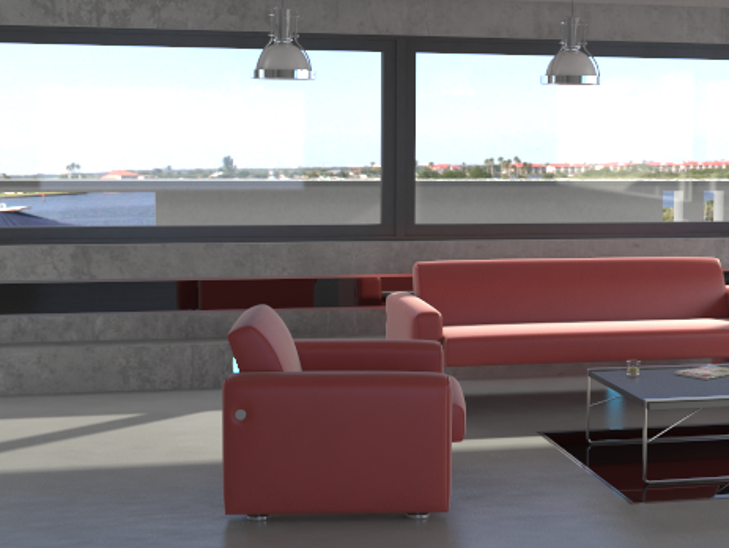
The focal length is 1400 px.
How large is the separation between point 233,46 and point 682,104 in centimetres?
344

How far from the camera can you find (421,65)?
1024cm

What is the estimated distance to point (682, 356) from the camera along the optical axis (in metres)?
8.84

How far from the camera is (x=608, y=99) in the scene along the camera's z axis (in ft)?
34.4

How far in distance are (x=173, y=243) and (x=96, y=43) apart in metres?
1.48

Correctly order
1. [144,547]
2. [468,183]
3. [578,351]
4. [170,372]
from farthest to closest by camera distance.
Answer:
1. [468,183]
2. [170,372]
3. [578,351]
4. [144,547]

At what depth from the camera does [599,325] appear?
905 centimetres

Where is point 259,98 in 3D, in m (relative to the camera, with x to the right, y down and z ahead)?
(-0.75, -1.26, 10.08)

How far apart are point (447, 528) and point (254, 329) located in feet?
4.18

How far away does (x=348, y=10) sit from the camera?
9.96 m

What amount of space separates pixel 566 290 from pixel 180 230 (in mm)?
2759

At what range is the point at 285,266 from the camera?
10087 mm

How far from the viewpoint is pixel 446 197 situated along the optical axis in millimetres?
10372

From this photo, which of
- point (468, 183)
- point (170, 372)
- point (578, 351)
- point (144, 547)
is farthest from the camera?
point (468, 183)

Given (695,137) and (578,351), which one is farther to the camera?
(695,137)

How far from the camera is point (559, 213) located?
10.5m

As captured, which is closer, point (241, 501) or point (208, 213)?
point (241, 501)

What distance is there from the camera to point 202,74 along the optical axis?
10001 mm

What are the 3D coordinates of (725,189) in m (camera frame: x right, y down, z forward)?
(2.82, -0.66, 10.72)

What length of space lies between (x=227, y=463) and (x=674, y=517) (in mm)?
2078

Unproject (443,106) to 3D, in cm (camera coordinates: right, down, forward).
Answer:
(58, -124, 1029)

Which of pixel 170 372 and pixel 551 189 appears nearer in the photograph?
pixel 170 372

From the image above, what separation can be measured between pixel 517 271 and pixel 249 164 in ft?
6.89
